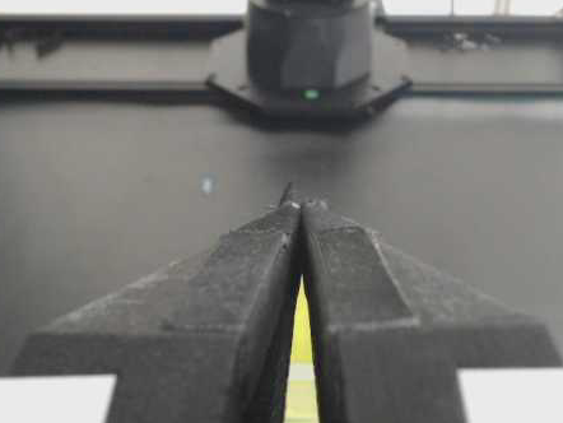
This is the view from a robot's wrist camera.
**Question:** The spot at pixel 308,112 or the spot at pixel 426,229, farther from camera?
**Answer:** Probably the spot at pixel 308,112.

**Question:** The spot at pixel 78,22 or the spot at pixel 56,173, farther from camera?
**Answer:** Probably the spot at pixel 78,22.

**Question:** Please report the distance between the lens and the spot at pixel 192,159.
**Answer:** The camera is 68.6 centimeters from the spot at pixel 192,159.

